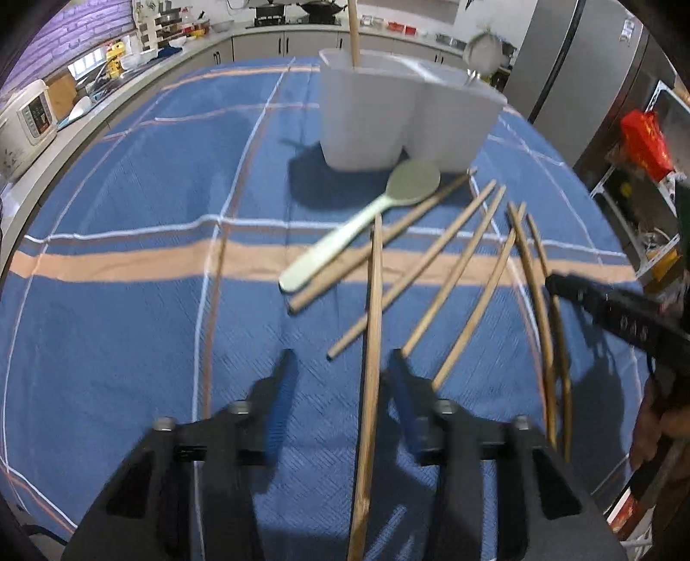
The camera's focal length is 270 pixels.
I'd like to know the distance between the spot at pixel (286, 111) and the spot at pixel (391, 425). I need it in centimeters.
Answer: 32.1
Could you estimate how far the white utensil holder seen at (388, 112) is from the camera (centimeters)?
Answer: 16.0
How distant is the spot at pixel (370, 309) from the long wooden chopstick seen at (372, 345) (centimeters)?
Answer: 2.1
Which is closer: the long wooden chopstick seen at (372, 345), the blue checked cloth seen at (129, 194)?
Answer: long wooden chopstick
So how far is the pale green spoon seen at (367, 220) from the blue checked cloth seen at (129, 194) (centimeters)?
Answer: 21.8
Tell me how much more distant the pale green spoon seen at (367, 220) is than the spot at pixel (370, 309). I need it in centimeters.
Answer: 3.1
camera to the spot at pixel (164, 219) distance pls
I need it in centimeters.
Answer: 16.5
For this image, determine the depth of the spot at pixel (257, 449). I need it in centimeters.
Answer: 6.1
